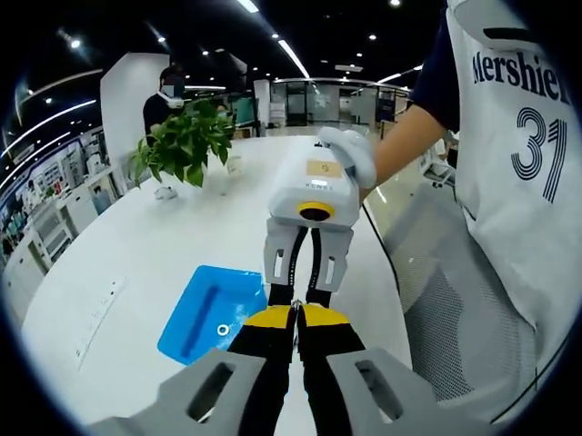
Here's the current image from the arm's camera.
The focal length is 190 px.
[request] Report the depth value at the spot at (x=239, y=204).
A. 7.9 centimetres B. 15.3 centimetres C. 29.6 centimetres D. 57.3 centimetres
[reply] D
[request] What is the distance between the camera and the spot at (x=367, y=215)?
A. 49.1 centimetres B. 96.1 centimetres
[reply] A
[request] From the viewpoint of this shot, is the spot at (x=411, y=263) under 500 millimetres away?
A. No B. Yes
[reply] B
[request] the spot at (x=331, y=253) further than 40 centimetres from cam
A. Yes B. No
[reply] B
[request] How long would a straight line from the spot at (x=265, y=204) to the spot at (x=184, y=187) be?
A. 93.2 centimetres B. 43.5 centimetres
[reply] B
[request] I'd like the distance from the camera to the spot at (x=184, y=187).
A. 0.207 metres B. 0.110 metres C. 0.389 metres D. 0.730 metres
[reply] D
